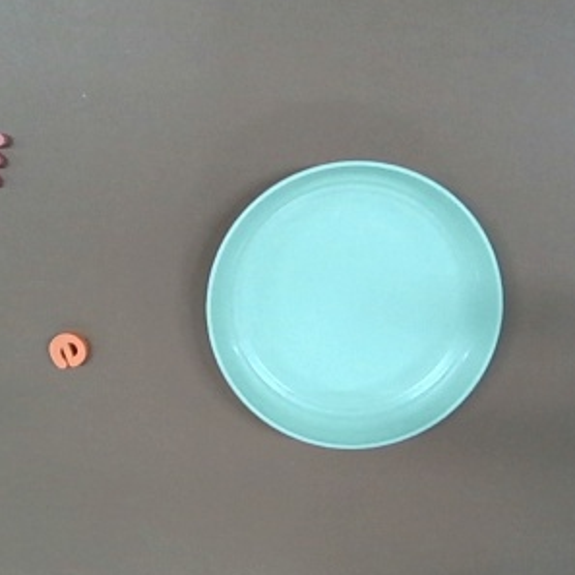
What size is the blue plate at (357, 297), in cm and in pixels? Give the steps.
Actual span ≈ 19.8 cm
Edges: (208, 304), (502, 304)
Span in the image = 502 - 208 = 294 px
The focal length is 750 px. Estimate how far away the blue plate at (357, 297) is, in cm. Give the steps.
Depth = focal length * actual span / span in the image = 750 * 19.8 / 294 = 50.5 cm
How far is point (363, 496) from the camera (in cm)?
57.2
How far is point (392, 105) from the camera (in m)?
0.49
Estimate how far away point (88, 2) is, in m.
0.47
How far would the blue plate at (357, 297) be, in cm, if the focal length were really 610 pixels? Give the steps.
Depth = focal length * actual span / span in the image = 610 * 19.8 / 294 = 41.1 cm
